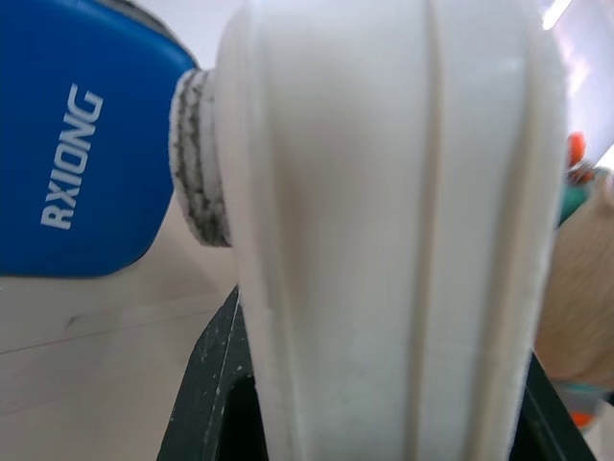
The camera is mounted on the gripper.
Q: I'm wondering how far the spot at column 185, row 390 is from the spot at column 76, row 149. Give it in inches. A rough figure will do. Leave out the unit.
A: 8
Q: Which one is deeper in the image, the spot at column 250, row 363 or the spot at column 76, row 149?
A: spot at column 76, row 149
